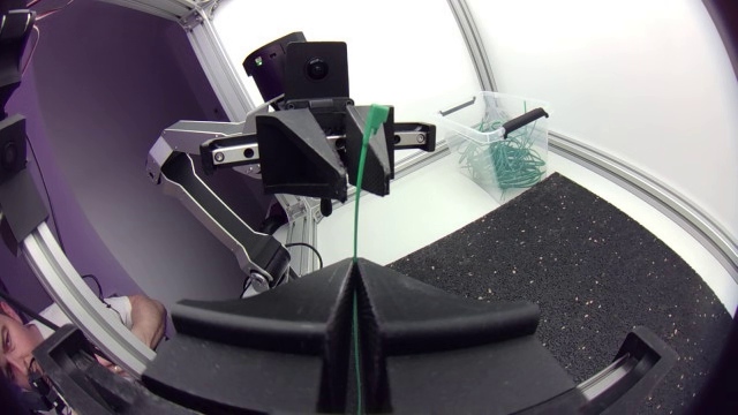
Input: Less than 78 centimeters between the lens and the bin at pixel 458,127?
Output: yes
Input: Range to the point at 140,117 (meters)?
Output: It's about 1.335 meters away.
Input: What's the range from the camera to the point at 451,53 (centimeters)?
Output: Somewhere near 70.0 centimeters.
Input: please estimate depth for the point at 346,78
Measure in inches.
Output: It's about 6.9 inches away.
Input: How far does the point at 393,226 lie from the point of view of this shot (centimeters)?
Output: Around 61.1 centimeters.
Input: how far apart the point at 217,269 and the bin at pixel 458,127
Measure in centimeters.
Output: I get 177.8 centimeters.
